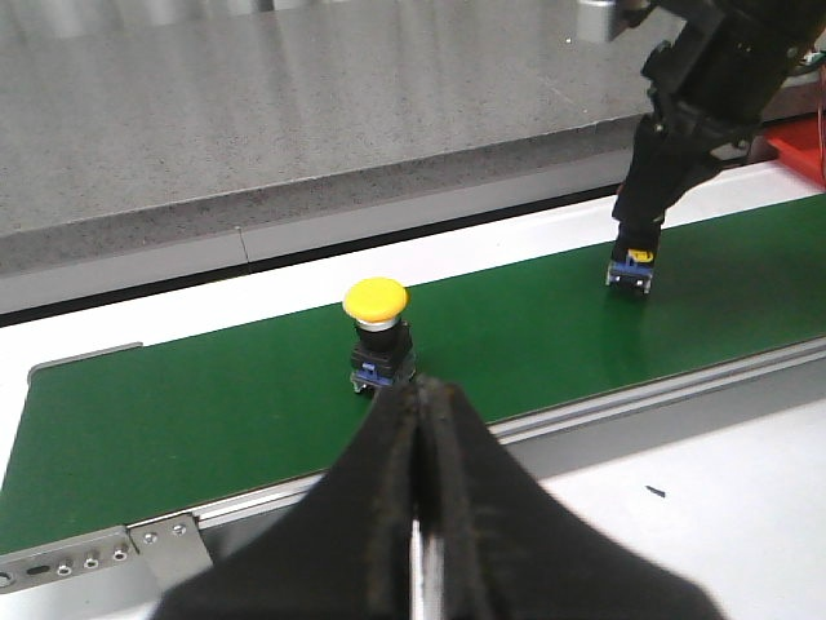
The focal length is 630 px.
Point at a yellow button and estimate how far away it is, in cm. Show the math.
Location: (377, 300)
Edges: (343, 300), (407, 300)
Size in pixels = 407 - 343 = 64 px
True size: about 3.6 cm
Distance from the camera = focal length * true size / size in pixels = 630 * 3.6 / 64 = 35.4 cm
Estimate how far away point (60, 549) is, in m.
0.336
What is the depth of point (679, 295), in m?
0.466
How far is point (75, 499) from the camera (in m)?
0.362
